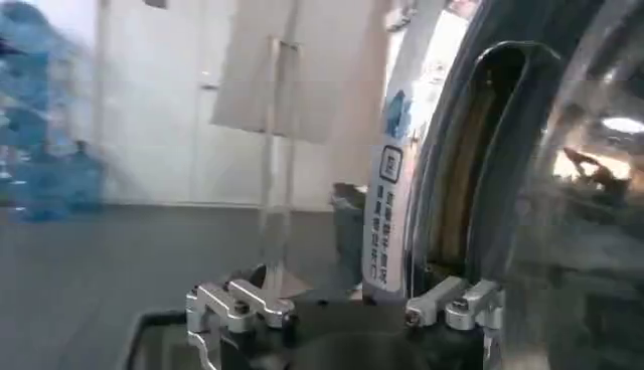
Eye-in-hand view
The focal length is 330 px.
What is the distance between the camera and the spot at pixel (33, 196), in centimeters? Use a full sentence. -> Along the camera's viewing axis, the spot at pixel (33, 196) is 209.9 centimeters out.
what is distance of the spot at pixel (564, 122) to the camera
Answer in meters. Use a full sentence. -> Seen from the camera, the spot at pixel (564, 122) lies at a depth of 0.218 meters.
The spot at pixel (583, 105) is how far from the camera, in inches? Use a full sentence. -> The spot at pixel (583, 105) lies at roughly 8.3 inches from the camera.
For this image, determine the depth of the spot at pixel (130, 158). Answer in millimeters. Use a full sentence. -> From the lens, the spot at pixel (130, 158) is about 2574 millimeters away.
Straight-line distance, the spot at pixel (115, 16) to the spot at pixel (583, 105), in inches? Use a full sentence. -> The direct distance between the spot at pixel (115, 16) and the spot at pixel (583, 105) works out to 119.1 inches.
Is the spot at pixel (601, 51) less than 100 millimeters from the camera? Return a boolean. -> False
